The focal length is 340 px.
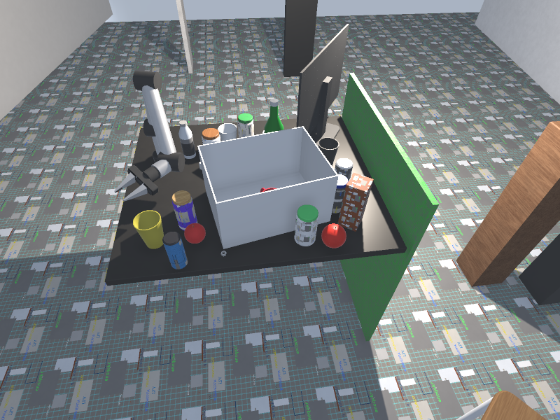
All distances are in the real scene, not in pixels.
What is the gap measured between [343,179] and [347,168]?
0.096 m

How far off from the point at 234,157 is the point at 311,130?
411 millimetres

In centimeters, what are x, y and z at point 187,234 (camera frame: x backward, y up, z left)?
(-113.8, -8.0, 30.8)

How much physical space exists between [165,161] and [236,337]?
0.977m

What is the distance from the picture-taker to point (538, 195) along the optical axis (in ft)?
4.808

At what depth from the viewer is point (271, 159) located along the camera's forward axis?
53.25 inches

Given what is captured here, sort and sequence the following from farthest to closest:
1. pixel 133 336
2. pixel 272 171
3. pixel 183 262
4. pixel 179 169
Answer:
pixel 133 336 > pixel 272 171 > pixel 179 169 > pixel 183 262

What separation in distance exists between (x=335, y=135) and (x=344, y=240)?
2.197ft

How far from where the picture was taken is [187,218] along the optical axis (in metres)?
1.166

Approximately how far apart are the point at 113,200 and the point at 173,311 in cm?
101.3

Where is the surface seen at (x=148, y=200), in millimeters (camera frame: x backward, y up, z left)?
(-1317, 36, 507)

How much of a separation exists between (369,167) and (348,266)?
0.665m

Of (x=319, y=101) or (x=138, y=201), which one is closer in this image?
(x=138, y=201)

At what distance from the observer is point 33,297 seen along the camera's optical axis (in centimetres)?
186.1

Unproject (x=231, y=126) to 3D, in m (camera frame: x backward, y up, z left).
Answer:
(-1.547, 0.378, 0.220)

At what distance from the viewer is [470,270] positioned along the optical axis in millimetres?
1953

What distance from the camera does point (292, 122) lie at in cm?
171.6

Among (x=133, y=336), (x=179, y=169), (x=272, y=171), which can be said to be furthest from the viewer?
(x=133, y=336)

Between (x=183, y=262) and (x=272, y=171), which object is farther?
(x=272, y=171)

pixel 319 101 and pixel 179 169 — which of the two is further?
pixel 319 101

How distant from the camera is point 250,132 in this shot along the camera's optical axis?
1496mm

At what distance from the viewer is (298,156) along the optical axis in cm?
138.9

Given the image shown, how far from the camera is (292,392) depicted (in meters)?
1.563
